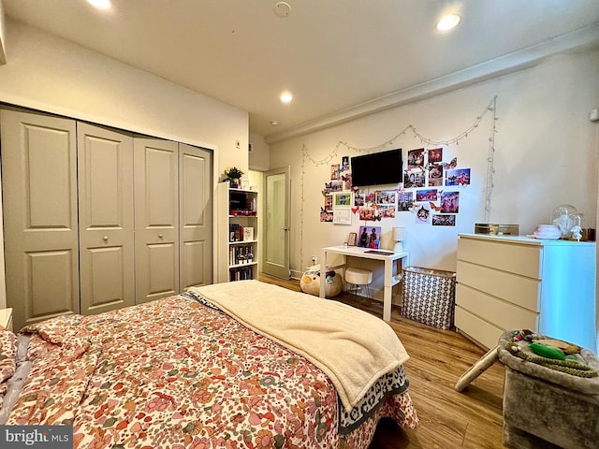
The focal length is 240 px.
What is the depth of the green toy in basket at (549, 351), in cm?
129.1
